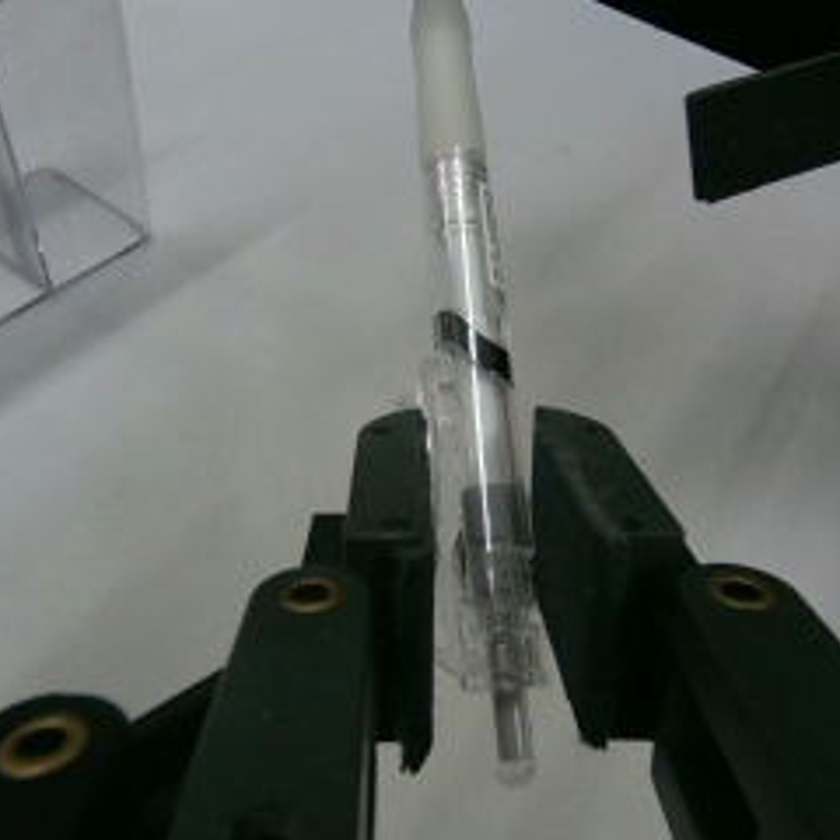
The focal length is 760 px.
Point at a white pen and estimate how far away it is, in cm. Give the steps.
Location: (470, 376)
Edges: (426, 398), (510, 388)
Size in the image = √((510 - 426)² + (398 - 388)²) = 85 px
Physical size ≈ 1.0 cm
Depth = focal length · physical size / size in the image = 760 · 1.0 / 85 = 8.9 cm
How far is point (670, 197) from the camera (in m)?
0.317
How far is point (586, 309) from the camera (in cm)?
26.5
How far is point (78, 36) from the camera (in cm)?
19.3
